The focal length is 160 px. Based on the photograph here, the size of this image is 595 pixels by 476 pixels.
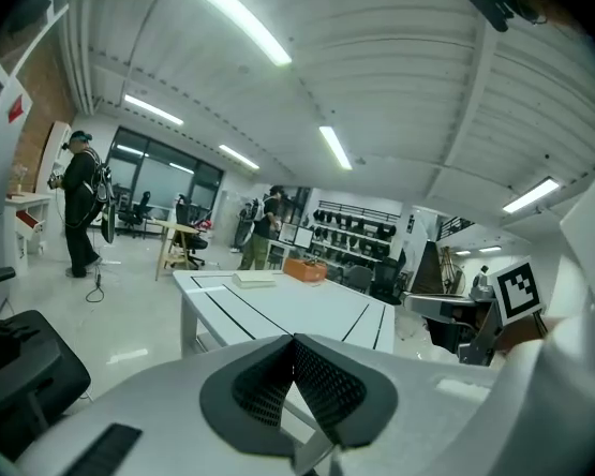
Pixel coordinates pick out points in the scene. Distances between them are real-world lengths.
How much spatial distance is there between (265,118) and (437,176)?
3.18 metres

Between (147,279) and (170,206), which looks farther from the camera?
(170,206)

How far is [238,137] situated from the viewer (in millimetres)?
3205

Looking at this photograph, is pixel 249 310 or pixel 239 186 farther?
pixel 239 186

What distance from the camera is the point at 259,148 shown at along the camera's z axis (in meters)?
3.77

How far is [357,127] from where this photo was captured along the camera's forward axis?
7.140 ft

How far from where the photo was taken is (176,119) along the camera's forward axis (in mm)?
2221

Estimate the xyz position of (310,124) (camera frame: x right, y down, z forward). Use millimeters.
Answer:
(223, -1937, 2490)

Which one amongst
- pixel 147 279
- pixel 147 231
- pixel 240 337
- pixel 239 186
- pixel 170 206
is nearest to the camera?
pixel 240 337

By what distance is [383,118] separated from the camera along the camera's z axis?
5.957ft

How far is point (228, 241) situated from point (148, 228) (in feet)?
7.89

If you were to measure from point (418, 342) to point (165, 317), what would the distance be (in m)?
3.32

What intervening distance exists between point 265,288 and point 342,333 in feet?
0.97

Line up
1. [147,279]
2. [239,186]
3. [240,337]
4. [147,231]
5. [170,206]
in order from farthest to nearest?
[239,186]
[170,206]
[147,231]
[147,279]
[240,337]

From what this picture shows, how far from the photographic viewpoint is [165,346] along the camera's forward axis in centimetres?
83.8

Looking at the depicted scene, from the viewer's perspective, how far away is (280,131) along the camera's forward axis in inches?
113.68

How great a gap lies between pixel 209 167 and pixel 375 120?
475.9cm

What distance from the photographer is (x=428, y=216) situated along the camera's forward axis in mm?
5198

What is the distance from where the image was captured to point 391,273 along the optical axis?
295.6 cm

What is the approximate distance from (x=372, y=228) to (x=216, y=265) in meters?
3.40

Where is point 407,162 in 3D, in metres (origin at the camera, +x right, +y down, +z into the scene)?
(1.974, -1.390, 2.486)

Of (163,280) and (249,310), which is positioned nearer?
(249,310)

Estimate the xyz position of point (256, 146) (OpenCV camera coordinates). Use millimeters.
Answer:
(-983, -2269, 3672)
